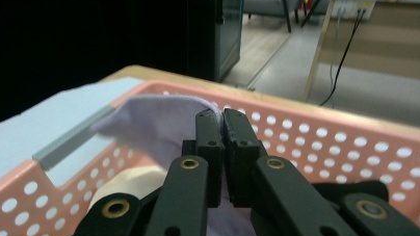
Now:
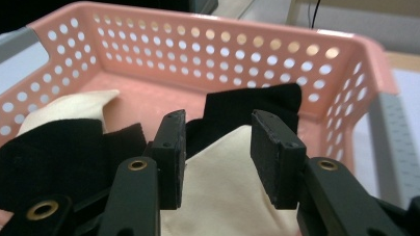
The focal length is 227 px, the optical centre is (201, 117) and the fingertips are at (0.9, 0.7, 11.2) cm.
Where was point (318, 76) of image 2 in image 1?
[405, 176]
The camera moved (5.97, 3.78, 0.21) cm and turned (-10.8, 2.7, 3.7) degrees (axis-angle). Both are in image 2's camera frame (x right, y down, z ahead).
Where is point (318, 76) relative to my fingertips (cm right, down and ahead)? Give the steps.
In image 1: (405, 176)
Lens distortion: small
Without the rotation = (405, 176) rotated by (10.8, -2.7, -3.7) degrees = (384, 119)
Parallax in x = 384 - 318 = 66 px
Pixels from centre = 384 - 201 = 183 px
Depth = (focal length × move right - pixels from centre × move ahead) / parallax = (227 × 5.97 - 183 × 0.21) / 66 = (1355.19 - 38.43) / 66 = 1316.76 / 66 = 20.0 cm
Right of the camera = (x - centre x) × depth / focal length = (318 - 201) × 20.0 / 227 = 10.3 cm
Down from the camera = (y - centre y) × depth / focal length = (76 - 117) × 20.0 / 227 = -3.6 cm
From the fingertips = (right, down, depth) - fingertips = (10.3, -3.6, 20.0) - (0.9, 0.7, 11.2) = (9.4, -4.3, 8.8) cm
Between the fingers? no
